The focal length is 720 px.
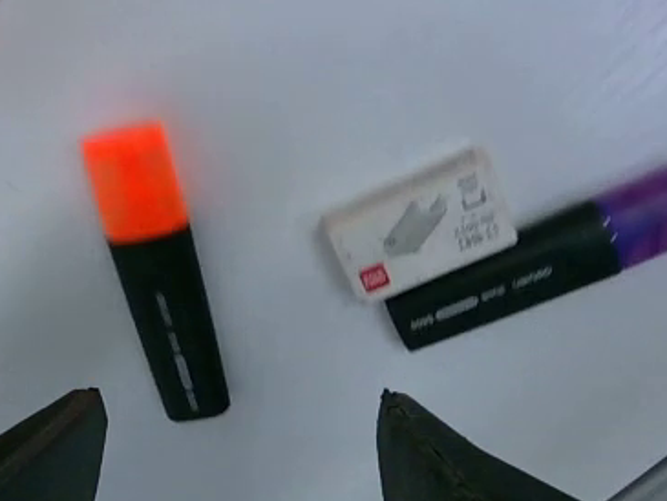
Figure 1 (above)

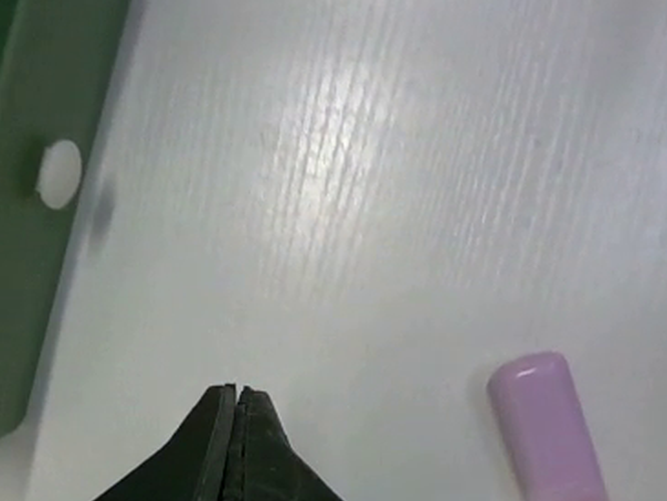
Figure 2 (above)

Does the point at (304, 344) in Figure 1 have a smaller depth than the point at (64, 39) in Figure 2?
no
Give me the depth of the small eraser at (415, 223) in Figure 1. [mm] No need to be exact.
227 mm
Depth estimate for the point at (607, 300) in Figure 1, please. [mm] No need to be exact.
257 mm
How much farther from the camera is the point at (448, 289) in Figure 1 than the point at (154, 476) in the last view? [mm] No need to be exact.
147 mm
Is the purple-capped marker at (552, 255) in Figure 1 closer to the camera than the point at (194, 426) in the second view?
no
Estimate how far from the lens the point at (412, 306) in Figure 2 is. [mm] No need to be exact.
244 mm
